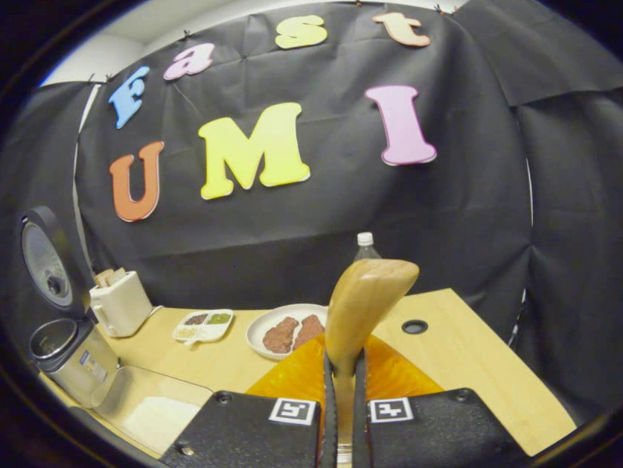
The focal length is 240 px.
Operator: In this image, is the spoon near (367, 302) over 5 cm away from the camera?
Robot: Yes
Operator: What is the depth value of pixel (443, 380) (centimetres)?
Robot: Roughly 24.5 cm
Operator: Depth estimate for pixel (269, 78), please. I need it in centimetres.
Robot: Roughly 61.7 cm
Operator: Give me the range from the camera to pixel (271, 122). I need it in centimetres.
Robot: Roughly 64.2 cm
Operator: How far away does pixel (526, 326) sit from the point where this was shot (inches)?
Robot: Roughly 21.9 in
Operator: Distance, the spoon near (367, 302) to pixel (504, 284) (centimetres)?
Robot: Roughly 85.0 cm
